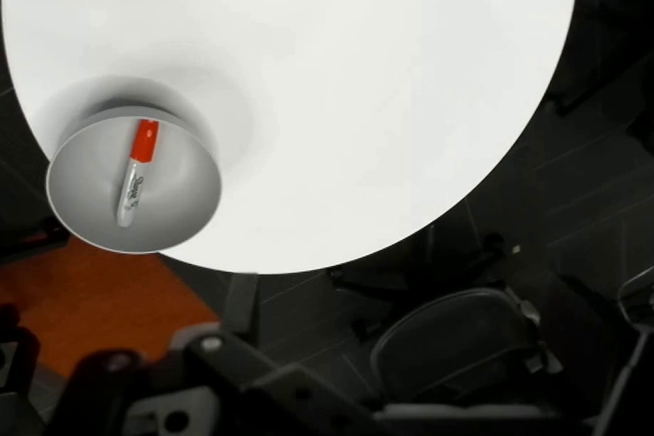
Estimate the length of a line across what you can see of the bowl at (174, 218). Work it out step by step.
True size ≈ 16.5 cm
Edge pixels: (69, 230), (194, 135)
Size in pixels = √((194 - 69)² + (230 - 135)²) = 157 px
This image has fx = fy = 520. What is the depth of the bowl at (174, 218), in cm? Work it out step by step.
Depth = focal length × true size / size in pixels = 520 × 16.5 / 157 = 54.6 cm
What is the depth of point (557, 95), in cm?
159.4
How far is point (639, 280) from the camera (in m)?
2.321
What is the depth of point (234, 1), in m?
0.494
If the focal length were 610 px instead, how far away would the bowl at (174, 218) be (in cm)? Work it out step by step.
Depth = focal length × true size / size in pixels = 610 × 16.5 / 157 = 64.1 cm
